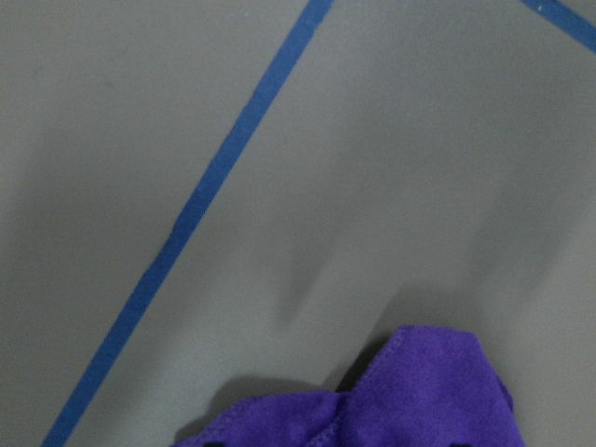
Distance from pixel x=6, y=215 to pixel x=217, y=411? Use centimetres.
Roughly 13.7 centimetres

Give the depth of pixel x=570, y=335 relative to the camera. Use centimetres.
Roughly 21.9 centimetres

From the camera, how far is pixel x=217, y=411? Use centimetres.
Roughly 21.5 centimetres

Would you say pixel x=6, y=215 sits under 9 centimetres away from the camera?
No

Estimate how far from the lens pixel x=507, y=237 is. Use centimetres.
Roughly 21.1 centimetres

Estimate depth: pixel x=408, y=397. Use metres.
Roughly 0.184 metres

